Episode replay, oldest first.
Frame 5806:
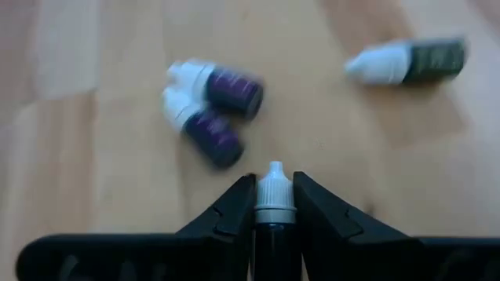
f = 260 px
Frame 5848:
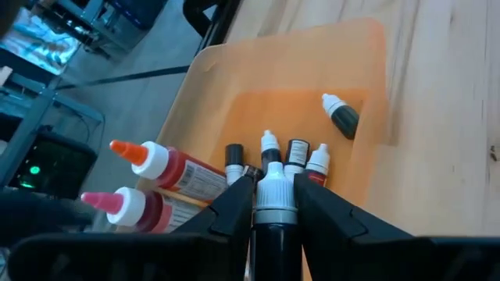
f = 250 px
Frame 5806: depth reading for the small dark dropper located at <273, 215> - 87 mm
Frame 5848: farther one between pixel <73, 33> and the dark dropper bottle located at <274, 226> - pixel <73, 33>
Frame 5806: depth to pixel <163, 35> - 130 mm
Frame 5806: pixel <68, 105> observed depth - 123 mm
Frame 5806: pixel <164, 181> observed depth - 106 mm
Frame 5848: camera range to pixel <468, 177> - 156 mm
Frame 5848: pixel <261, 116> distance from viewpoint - 272 mm
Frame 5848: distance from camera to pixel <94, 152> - 2322 mm
